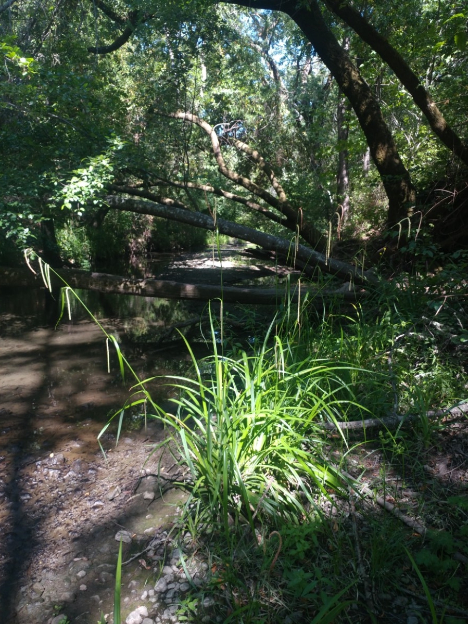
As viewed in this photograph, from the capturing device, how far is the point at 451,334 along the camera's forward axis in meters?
3.47

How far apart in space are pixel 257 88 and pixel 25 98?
8803 millimetres

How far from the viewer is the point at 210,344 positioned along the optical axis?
5543 mm

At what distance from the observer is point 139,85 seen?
818cm

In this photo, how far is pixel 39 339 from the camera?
576cm

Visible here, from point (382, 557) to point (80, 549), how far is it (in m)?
1.40

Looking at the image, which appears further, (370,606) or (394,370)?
(394,370)

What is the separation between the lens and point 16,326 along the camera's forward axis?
6.40 meters

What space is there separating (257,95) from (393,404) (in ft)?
38.4

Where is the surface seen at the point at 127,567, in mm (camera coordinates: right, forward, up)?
(-483, 2076, -1156)

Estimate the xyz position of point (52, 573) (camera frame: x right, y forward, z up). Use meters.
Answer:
(-0.83, 2.09, -1.19)

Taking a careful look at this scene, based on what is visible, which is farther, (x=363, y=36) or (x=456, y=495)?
(x=363, y=36)

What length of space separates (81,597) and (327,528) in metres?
1.08

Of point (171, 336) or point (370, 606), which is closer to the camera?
point (370, 606)

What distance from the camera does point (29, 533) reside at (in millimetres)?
2379

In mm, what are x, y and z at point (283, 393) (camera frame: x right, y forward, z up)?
(278, 2576, -459)

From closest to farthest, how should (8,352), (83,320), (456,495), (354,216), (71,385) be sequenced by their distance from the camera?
(456,495) < (71,385) < (8,352) < (83,320) < (354,216)

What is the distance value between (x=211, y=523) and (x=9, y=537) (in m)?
1.08

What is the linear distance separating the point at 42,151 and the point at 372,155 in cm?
427

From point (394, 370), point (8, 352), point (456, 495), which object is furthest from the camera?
point (8, 352)

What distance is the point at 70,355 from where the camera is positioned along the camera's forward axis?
520 centimetres

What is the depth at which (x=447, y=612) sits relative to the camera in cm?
164

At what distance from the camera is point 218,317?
6250 millimetres
